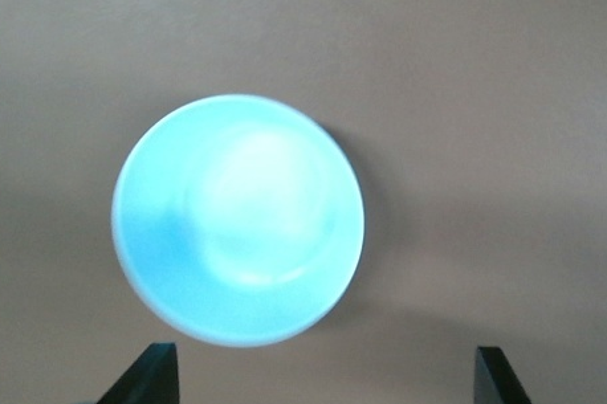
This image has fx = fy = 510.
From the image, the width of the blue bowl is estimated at 118 mm.
